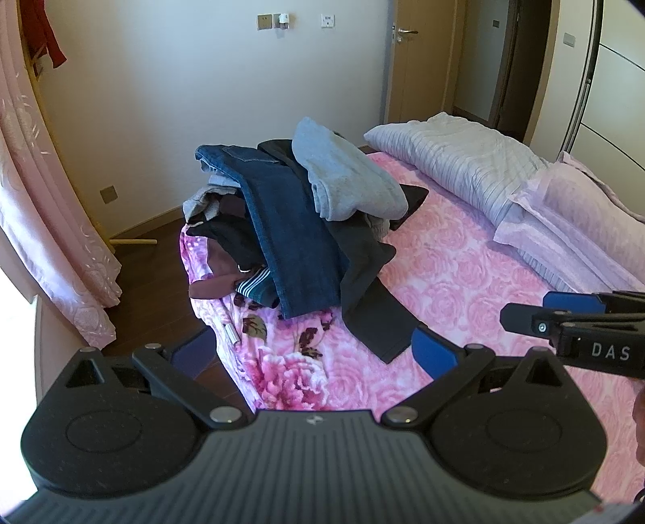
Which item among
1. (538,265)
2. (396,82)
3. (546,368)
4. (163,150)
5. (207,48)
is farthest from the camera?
(396,82)

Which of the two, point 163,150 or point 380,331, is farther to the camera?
point 163,150

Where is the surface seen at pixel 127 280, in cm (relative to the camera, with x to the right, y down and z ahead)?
(-103.7, 13.6, 144.9)

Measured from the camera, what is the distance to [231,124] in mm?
1564

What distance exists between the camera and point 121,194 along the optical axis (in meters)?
1.464

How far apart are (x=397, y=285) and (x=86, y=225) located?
1418 mm

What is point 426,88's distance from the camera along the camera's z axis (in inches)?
75.02

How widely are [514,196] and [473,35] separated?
2016 mm

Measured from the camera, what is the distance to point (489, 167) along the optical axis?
0.854m

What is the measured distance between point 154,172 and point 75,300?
86.8 centimetres

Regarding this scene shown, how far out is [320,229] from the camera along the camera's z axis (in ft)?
1.897

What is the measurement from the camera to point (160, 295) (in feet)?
4.577

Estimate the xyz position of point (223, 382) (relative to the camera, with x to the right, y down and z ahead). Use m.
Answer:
(-0.350, 0.491, 1.066)

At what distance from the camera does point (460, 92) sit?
7.097ft

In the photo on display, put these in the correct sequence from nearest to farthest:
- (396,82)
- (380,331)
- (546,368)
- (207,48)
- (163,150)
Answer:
1. (546,368)
2. (380,331)
3. (207,48)
4. (163,150)
5. (396,82)

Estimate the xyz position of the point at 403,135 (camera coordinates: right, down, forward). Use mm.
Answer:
(348, -469, 1075)

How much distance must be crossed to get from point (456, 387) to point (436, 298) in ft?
2.152

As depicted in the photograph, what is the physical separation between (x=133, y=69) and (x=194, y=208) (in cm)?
114.9

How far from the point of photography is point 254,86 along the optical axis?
1469 mm

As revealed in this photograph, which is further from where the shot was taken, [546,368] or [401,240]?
[401,240]

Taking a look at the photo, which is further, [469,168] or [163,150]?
[163,150]

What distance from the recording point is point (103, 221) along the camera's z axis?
148.5cm

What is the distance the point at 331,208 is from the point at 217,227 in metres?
0.234
